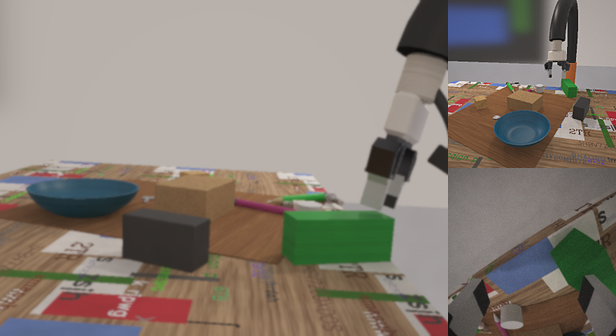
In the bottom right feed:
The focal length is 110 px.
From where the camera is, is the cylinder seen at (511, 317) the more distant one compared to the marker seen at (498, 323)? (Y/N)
N
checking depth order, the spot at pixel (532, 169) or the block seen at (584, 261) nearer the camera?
The block seen at (584, 261)
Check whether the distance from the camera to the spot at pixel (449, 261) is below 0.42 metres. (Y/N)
N
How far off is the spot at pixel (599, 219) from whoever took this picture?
106 millimetres
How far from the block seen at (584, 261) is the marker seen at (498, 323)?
177 millimetres
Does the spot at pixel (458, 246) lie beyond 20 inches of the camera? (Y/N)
Y
